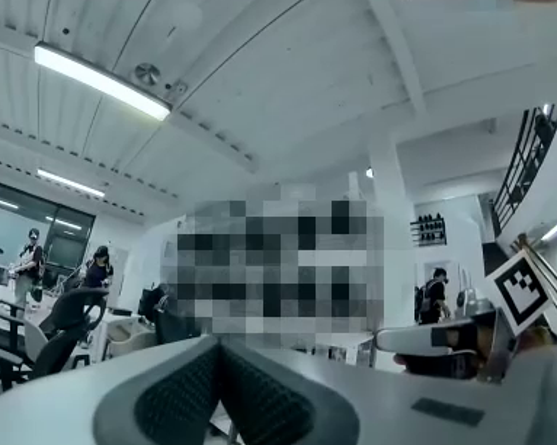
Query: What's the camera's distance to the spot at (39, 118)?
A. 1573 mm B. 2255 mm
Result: A
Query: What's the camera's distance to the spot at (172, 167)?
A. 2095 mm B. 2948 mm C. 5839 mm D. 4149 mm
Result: B
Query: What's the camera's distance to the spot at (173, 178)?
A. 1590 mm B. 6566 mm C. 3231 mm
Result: C
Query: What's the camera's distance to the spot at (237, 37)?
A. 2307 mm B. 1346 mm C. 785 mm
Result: B
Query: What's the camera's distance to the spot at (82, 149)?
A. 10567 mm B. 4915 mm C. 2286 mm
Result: C
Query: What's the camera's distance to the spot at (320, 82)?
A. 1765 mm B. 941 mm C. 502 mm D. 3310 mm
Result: A
